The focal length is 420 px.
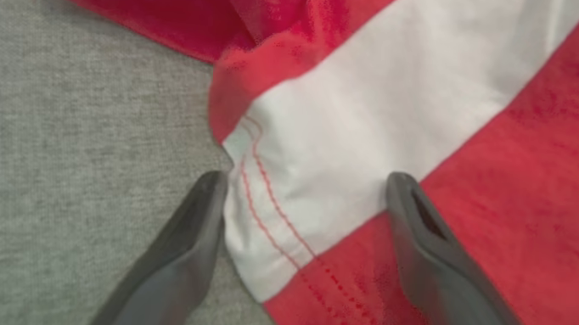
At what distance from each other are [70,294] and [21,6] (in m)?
0.077

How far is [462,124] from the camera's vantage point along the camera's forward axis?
0.328 feet

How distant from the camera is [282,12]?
0.106 meters

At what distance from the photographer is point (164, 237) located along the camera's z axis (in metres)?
0.084

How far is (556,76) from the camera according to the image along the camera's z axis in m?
0.095

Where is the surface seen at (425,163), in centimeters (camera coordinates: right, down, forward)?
(3.3, 0.0, 10.0)

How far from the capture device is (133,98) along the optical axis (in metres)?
0.107

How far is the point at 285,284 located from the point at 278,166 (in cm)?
2.7

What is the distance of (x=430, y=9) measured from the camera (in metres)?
0.100

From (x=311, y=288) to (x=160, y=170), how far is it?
0.046 m

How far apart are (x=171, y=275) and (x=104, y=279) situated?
0.071ft

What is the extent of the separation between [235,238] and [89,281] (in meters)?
0.032

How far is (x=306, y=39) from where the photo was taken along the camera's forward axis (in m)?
0.107

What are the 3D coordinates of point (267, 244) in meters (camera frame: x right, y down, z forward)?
(-0.005, 0.019, 0.096)

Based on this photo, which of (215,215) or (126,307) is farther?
(215,215)

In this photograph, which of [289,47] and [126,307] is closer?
[126,307]

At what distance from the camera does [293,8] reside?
4.21 inches

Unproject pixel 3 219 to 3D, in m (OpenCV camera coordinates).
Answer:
(-0.061, 0.012, 0.087)

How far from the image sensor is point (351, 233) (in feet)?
0.318

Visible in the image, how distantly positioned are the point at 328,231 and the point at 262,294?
21 mm
